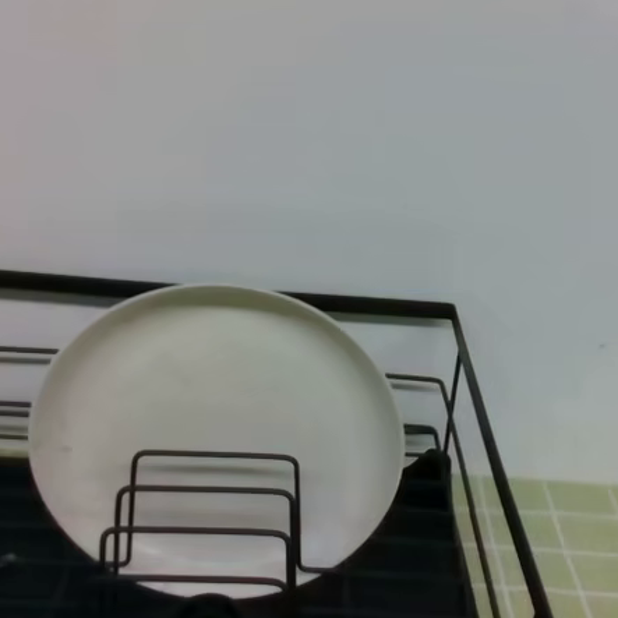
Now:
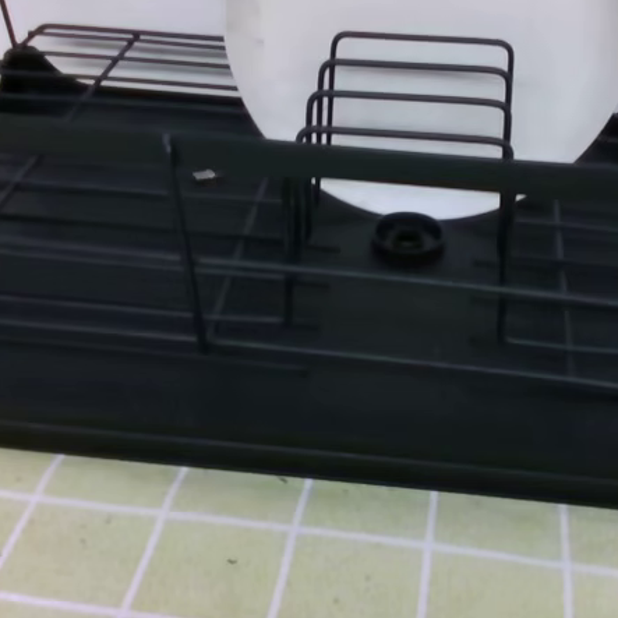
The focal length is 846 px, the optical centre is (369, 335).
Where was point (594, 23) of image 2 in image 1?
[369, 434]
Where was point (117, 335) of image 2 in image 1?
out of view
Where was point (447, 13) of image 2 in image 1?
[242, 421]
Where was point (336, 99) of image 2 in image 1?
[140, 495]
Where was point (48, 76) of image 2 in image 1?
out of view
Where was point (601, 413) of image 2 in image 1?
out of view
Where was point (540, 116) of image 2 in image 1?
[328, 507]
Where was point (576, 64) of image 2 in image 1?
[356, 466]
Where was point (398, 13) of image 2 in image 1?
[198, 421]
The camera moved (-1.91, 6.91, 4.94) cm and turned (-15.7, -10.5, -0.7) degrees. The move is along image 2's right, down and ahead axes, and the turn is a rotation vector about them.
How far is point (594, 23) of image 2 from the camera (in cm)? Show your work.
Match in image 1: (369, 434)
Lens distortion: small
Corrected for the turn = (369, 434) rotated by (15.7, 10.5, 0.7) degrees = (527, 201)
Parallax in y = 201 - 23 = 178 px
Pixels from centre = 201 - 335 = -134 px
Depth = (focal length × move down - pixels from centre × move ahead) / parallax = (846 × 6.91 - (-134) × 4.94) / 178 = (5845.86 - (-661.96)) / 178 = 6507.82 / 178 = 36.6 cm
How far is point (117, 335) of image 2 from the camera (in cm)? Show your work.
Match in image 1: out of view, so can't triangulate
Depth by eye ≈ 38.1 cm
